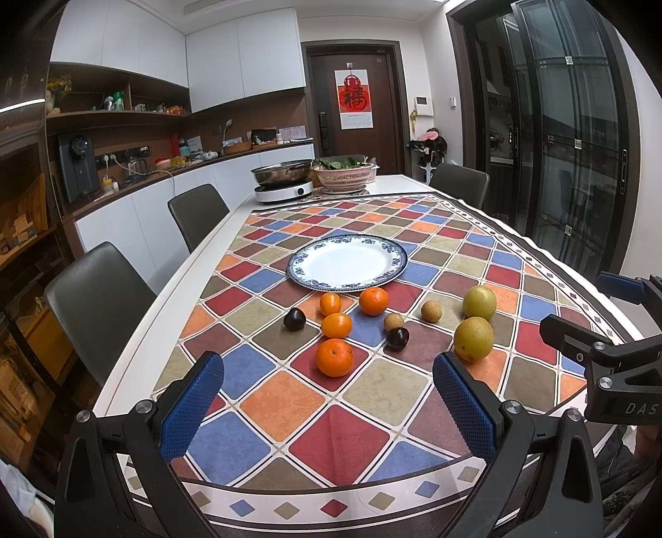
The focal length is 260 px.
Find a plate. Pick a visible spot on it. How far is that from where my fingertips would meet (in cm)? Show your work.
Where the fingertips would meet: at (327, 347), depth ≈ 13.1 cm
Plate: at (352, 262), depth ≈ 46.6 cm
Ahead = object depth - fingertip depth = 46.6 - 13.1 = 33.5 cm
Right of the fingertips ≈ 4.5 cm
Down from the fingertips ≈ -6.9 cm
Total distance = sqrt(ahead^2 + right^2 + down^2) = sqrt(33.5^2 + 4.5^2 + (-6.9)^2) = 34.5 cm
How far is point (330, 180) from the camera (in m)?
0.93
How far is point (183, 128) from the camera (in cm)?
184.0
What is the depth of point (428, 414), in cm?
20.3
